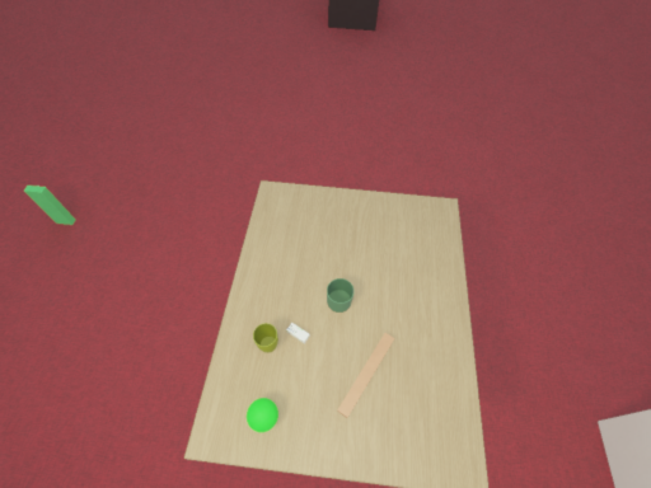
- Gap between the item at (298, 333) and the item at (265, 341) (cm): 2.9
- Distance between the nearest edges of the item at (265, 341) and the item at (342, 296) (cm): 14.6
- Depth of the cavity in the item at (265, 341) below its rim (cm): 6.9
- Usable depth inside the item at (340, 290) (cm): 5.9
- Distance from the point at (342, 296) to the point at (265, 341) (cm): 22.3
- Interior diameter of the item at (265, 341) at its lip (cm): 5.2
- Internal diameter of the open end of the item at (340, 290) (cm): 6.4
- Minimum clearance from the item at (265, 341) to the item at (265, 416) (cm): 10.0
